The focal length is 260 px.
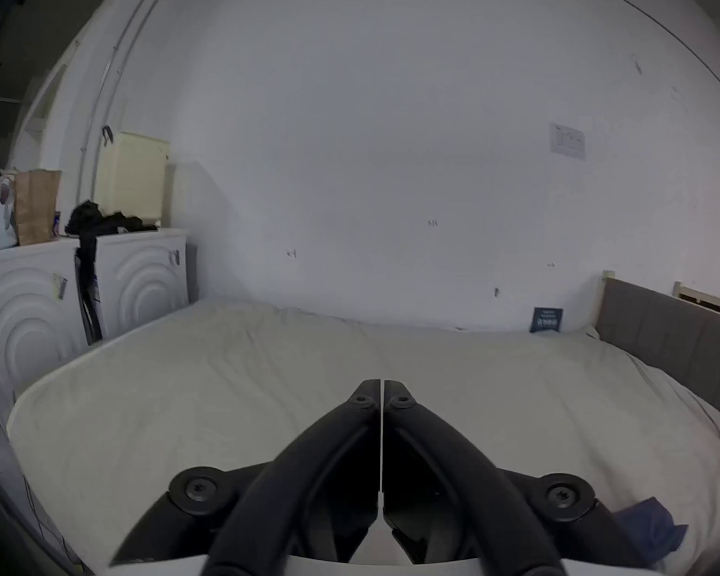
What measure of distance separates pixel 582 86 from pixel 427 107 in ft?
3.090

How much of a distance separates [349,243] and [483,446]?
0.954 meters

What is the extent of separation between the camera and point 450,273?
1126 millimetres

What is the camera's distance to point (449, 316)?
1167 mm

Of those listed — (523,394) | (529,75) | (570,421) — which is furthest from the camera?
(529,75)

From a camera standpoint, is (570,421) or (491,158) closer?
(570,421)

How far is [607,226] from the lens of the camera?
920 millimetres

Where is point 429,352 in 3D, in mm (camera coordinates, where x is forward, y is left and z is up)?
(878, -237, -227)

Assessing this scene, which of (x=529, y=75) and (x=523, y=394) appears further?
(x=529, y=75)

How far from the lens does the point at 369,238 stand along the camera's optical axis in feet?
3.804

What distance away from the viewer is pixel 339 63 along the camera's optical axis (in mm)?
989

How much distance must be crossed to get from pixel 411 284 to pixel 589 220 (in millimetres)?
985

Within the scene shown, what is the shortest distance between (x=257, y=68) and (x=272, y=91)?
23.3 centimetres

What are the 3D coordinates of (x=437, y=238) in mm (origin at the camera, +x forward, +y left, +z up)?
(1105, -340, 214)

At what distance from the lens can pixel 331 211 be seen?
1.164 metres

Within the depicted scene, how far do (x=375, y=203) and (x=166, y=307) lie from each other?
3.768ft

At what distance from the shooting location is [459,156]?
3.313 ft

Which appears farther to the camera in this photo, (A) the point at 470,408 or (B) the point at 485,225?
(B) the point at 485,225

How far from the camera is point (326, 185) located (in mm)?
1142

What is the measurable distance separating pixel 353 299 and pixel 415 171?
2.135 ft

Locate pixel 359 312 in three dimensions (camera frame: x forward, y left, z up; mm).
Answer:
(1236, 2, -114)

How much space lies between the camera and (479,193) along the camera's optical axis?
103.0 centimetres

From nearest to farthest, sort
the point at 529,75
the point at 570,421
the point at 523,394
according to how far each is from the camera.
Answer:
the point at 570,421 → the point at 523,394 → the point at 529,75
